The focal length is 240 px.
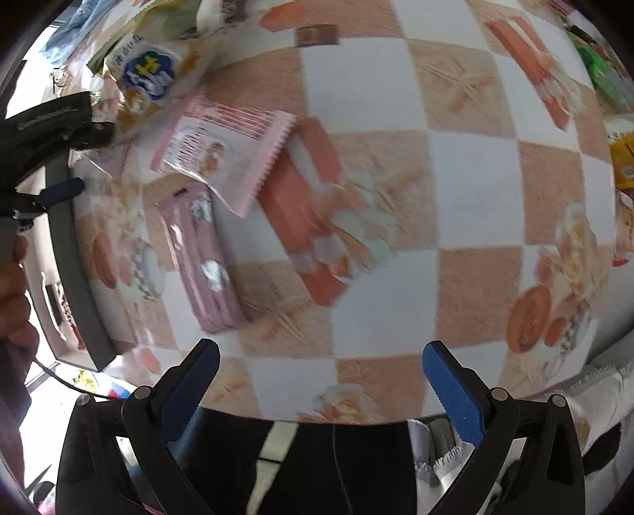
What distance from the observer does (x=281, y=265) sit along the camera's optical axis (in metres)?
0.172

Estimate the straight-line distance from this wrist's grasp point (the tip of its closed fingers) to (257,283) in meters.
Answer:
0.071

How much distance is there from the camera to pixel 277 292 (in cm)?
17.8

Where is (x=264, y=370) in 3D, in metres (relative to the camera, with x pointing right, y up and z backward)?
(-0.048, -0.095, -0.202)

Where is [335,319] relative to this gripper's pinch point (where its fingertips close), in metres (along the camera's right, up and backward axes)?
(0.013, -0.004, -0.048)

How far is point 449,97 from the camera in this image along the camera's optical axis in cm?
12.3

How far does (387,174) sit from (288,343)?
0.148m

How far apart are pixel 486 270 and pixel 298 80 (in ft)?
0.653

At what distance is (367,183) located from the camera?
0.497 feet

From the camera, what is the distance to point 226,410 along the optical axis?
232mm

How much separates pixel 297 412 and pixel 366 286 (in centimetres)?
15.4

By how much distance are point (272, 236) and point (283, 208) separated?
0.071ft

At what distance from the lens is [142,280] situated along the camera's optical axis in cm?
19.9

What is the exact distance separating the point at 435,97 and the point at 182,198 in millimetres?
209

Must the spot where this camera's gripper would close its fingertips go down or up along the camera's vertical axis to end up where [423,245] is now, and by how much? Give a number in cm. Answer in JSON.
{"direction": "up", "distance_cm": 5.1}

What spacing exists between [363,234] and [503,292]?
12.9 centimetres

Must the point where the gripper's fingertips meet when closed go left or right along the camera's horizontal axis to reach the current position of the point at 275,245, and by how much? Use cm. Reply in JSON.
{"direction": "left", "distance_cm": 3.1}

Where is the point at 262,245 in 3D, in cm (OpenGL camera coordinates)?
(-3.9, 1.5, -17.0)

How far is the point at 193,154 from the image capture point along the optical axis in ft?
0.519

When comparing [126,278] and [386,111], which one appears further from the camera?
[126,278]

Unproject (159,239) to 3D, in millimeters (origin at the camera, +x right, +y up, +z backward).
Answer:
(-142, 23, -183)

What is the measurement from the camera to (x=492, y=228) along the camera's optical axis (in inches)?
5.67

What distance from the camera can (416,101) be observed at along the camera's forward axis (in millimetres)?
129

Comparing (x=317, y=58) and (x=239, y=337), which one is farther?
(x=239, y=337)

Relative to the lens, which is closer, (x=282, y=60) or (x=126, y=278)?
(x=282, y=60)
